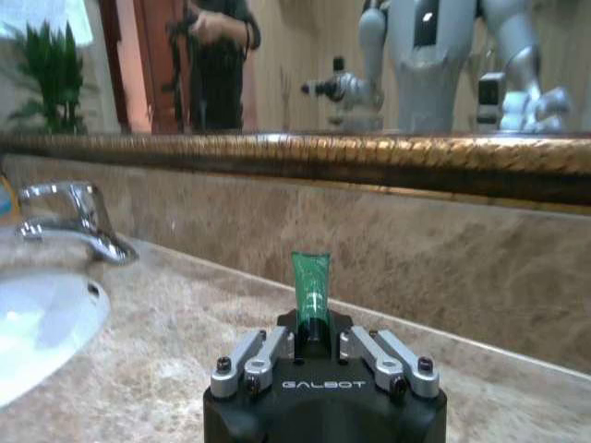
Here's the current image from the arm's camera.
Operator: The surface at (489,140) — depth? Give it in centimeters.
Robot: It's about 29.6 centimeters away.
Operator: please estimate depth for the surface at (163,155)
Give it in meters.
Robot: Its depth is about 0.582 meters.
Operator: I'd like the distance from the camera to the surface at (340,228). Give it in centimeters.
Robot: About 41.0 centimeters from the camera.
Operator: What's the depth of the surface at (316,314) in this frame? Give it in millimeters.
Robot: It's about 208 millimeters away.
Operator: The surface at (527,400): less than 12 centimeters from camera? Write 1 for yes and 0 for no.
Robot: 0
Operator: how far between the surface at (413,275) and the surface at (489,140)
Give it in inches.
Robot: My estimate is 5.4 inches.
